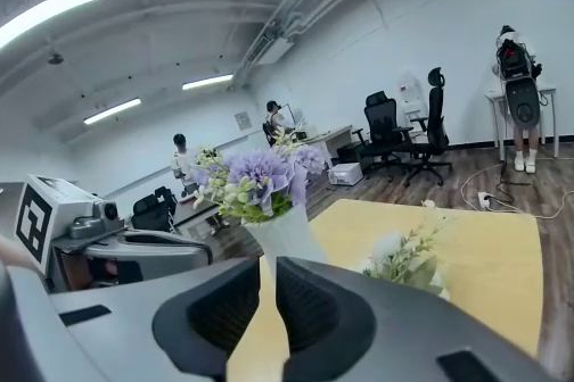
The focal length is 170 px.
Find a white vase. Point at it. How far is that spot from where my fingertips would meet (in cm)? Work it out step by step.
Where the fingertips would meet: at (255, 253), depth ~ 10.7 cm
White vase: at (288, 234), depth ~ 20.1 cm
Forward = object depth - fingertip depth = 20.1 - 10.7 = 9.4 cm
Right of the fingertips ~ 3.4 cm
Down from the fingertips ~ 2.3 cm
Straight-line distance = sqrt(forward**2 + right**2 + down**2) = sqrt(9.4**2 + 3.4**2 + 2.3**2) = 10.3 cm
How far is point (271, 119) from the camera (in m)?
3.391
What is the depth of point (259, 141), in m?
6.098
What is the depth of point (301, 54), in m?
3.693
